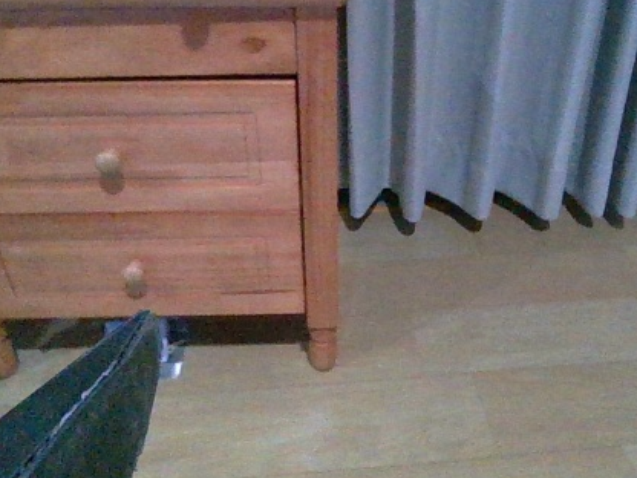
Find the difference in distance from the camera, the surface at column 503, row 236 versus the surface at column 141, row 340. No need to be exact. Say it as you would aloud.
Ninety-eight centimetres.
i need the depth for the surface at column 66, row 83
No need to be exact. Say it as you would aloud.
Fifty-nine centimetres.
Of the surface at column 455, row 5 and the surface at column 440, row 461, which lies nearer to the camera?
The surface at column 440, row 461.
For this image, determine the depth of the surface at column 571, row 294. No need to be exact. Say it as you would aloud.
Ninety-five centimetres.
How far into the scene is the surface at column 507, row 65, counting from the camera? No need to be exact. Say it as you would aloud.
Eighty-six centimetres.
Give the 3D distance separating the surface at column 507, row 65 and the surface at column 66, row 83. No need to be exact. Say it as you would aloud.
Fifty-nine centimetres.
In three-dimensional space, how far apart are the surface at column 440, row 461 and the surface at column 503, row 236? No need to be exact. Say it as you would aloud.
Forty-eight centimetres.
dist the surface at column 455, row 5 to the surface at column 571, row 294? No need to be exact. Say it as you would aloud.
Forty-eight centimetres.
